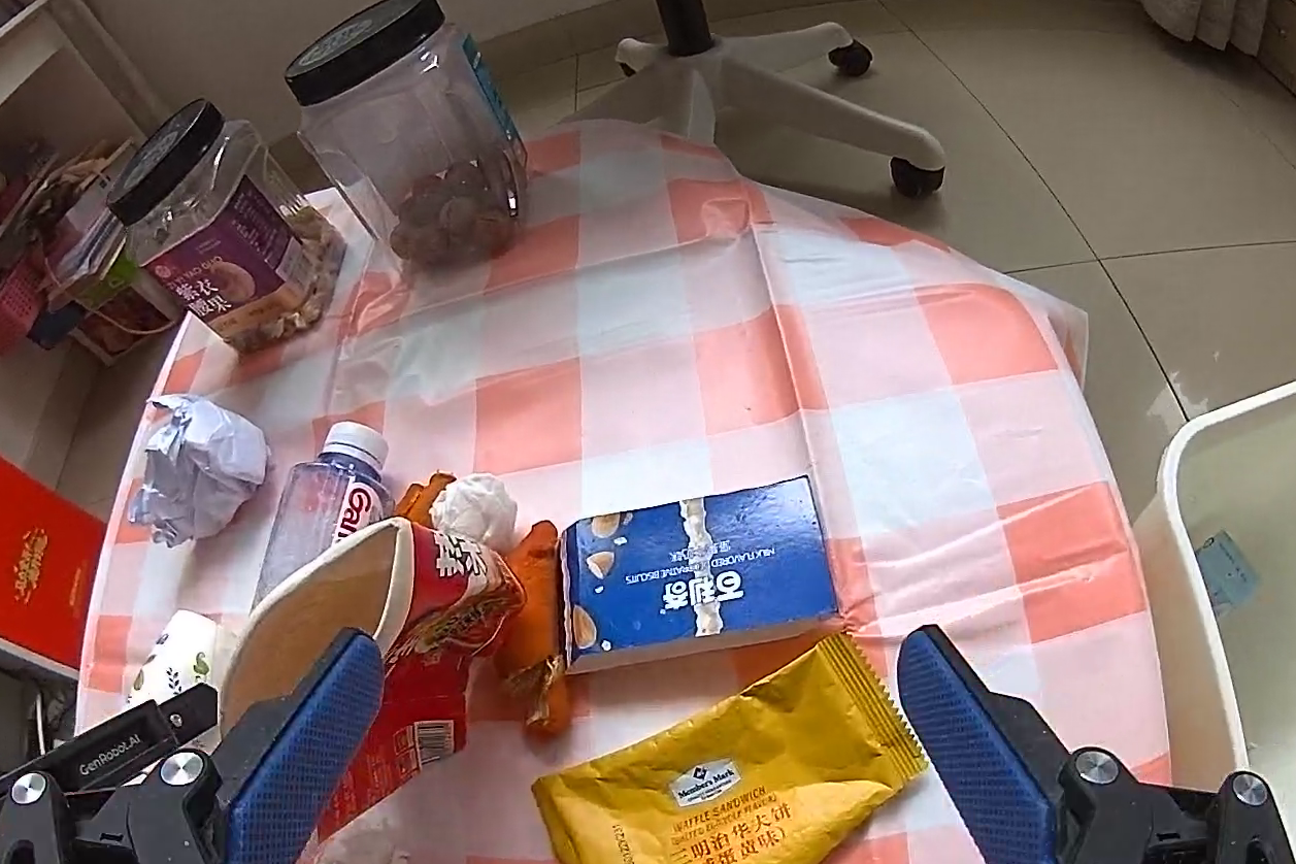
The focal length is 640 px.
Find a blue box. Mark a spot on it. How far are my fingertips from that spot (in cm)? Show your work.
Where the fingertips would meet: pixel (649, 635), depth ≈ 12.9 cm
Blue box: pixel (726, 569), depth ≈ 21.4 cm
Forward = object depth - fingertip depth = 21.4 - 12.9 = 8.5 cm
Right of the fingertips ≈ 2.7 cm
Down from the fingertips ≈ 0.1 cm
Distance = √(forward² + right² + down²) = √(8.5² + 2.7² + 0.1²) = 8.9 cm
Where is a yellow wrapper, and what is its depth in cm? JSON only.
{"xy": [680, 830], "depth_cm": 18.8}
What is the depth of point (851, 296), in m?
0.275
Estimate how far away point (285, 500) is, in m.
0.253
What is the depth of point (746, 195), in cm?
32.0
